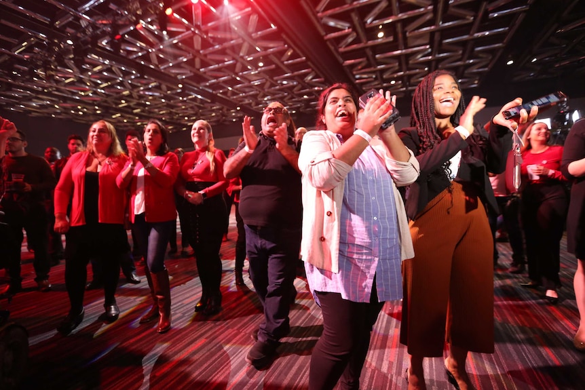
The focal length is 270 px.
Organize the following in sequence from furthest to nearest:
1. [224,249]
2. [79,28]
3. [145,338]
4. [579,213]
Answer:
[79,28]
[224,249]
[145,338]
[579,213]

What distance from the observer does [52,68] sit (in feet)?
22.1

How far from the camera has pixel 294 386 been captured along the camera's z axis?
5.07 feet

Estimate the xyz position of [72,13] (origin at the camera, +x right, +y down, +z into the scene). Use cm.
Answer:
(-422, -348, 510)

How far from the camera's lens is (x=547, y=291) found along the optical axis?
2.54 m

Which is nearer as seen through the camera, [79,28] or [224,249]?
[224,249]

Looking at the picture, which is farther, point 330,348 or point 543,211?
point 543,211

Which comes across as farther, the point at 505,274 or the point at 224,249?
the point at 224,249

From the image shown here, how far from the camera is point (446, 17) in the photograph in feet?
18.0

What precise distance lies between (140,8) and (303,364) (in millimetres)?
6145

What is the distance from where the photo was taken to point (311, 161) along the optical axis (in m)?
0.98

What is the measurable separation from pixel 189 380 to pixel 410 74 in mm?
8767

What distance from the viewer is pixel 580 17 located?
513 centimetres

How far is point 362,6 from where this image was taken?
5012mm

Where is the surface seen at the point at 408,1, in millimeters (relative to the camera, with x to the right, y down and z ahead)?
(2060, -3435, 4691)

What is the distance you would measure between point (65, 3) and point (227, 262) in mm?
5723

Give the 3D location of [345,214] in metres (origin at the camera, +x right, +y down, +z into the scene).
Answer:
(0.21, 0.08, 1.07)

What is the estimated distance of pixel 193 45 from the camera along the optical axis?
6.52 meters

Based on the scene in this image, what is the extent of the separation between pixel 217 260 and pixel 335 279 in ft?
5.59

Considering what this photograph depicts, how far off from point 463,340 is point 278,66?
778cm

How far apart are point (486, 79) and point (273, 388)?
968 centimetres

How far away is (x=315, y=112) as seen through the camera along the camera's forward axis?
10.9 m

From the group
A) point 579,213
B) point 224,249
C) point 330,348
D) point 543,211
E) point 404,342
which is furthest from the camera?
point 224,249
